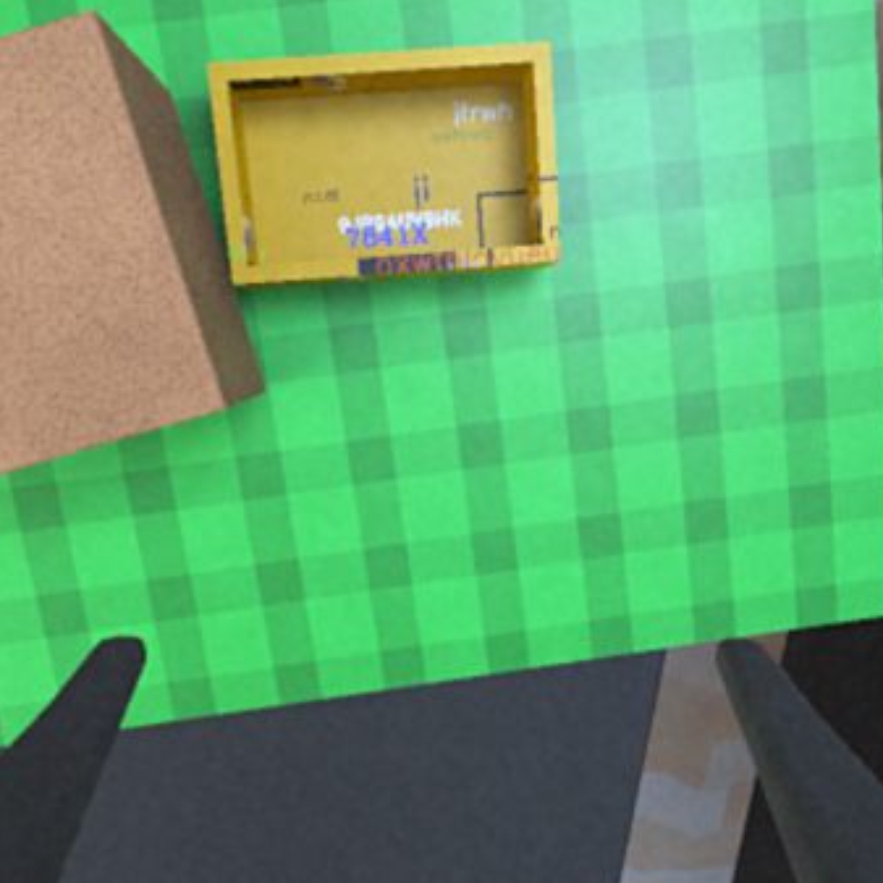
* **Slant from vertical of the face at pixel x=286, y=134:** 90°
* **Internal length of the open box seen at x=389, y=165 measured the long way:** 11.1 centimeters
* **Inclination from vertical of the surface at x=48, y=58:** 90°
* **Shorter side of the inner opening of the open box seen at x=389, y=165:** 6.4 centimeters
